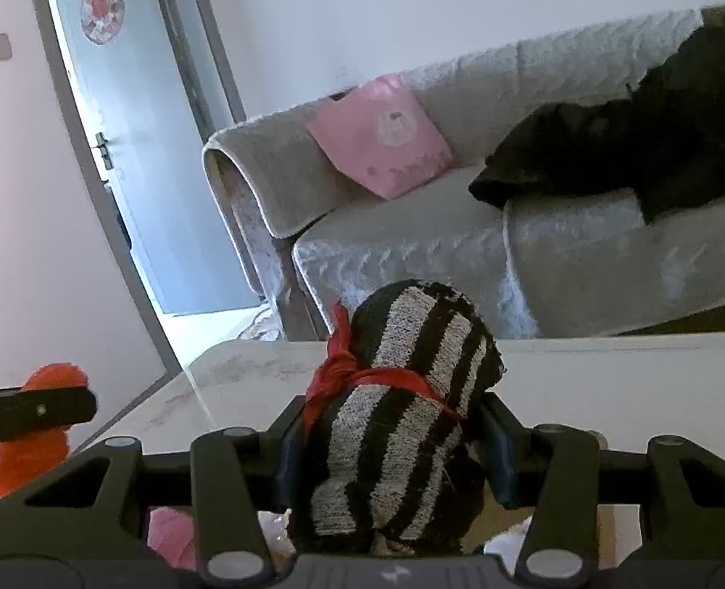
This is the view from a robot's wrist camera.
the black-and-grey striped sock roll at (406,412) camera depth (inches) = 4.5
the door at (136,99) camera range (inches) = 86.5
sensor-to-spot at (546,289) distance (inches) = 43.6
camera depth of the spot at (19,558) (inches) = 2.0
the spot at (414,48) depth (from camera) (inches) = 67.8
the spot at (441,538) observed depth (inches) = 4.2
